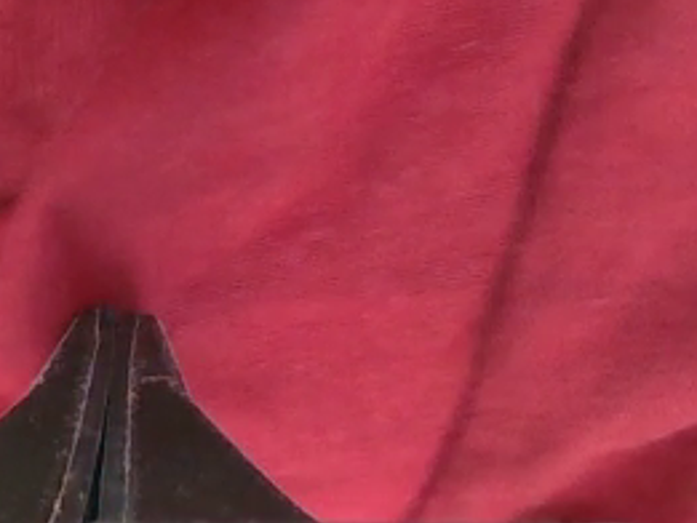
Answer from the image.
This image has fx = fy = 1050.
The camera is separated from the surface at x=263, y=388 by 0.167 meters.
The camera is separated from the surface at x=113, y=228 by 0.143 meters.
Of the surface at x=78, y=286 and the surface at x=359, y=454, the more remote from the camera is the surface at x=359, y=454.
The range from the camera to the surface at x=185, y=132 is 0.134 meters.
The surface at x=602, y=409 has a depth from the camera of 0.169 meters.
